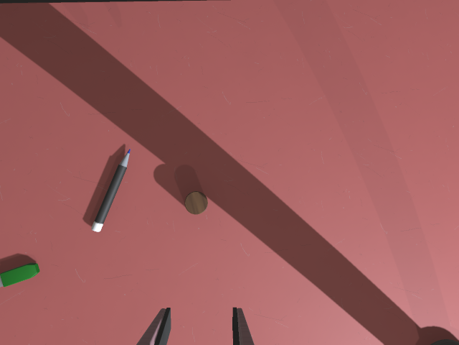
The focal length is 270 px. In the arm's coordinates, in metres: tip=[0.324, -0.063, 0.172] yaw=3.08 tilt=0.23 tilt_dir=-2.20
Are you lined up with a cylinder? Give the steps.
Cylinder: at (196, 203)
Going straight down, the gripper lands at: (194, 242)
Gap right in the image ≈ 0.001 m
Gap up in the image ≈ 0.046 m
Image right, in the arm's axes = (cos(yaw), sin(yaw)) = (cos(3.08), sin(3.08)) = (-0.998, 0.062)
Image up, in the arm's axes = (-sin(yaw), cos(yaw)) = (-0.062, -0.998)
Move = gap right * image right + gap up * image up = 0.001 * (-0.998, 0.062) + 0.046 * (-0.062, -0.998) = (-0.004, -0.046) m
New position = tip + move = (0.324, -0.063) + (-0.004, -0.046) = (0.320, -0.109) m
Length of the move = sqrt((-0.004)^2 + (-0.046)^2) = 0.046 m
Lined up (within 0.02 m)? 0.046 >= 0.02, so no
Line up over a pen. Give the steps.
Pen: at (110, 194)
Going straight down, the gripper lands at: (194, 242)
Gap right in the image ≈ -0.090 m
Gap up in the image ≈ 0.055 m
Image right, in the arm's axes = (cos(yaw), sin(yaw)) = (cos(3.08), sin(3.08)) = (-0.998, 0.062)
Image up, in the arm's axes = (-sin(yaw), cos(yaw)) = (-0.062, -0.998)
Move = gap right * image right + gap up * image up = -0.090 * (-0.998, 0.062) + 0.055 * (-0.062, -0.998) = (0.086, -0.060) m
New position = tip + move = (0.324, -0.063) + (0.086, -0.060) = (0.410, -0.123) m
Length of the move = sqrt(0.086^2 + (-0.060)^2) = 0.105 m
Lined up before moving (within 0.02 m)? 0.105 >= 0.02, so no
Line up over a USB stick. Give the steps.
USB stick: at (19, 274)
Going straight down, the gripper lands at: (194, 242)
Gap right in the image ≈ -0.175 m
Gap up in the image ≈ -0.026 m
Image right, in the arm's axes = (cos(yaw), sin(yaw)) = (cos(3.08), sin(3.08)) = (-0.998, 0.062)
Image up, in the arm's axes = (-sin(yaw), cos(yaw)) = (-0.062, -0.998)
Move = gap right * image right + gap up * image up = -0.175 * (-0.998, 0.062) + (-0.026) * (-0.062, -0.998) = (0.176, 0.015) m
New position = tip + move = (0.324, -0.063) + (0.176, 0.015) = (0.500, -0.048) m
Length of the move = sqrt(0.176^2 + 0.015^2) = 0.177 m
Lined up before moving (within 0.02 m)? 0.177 >= 0.02, so no
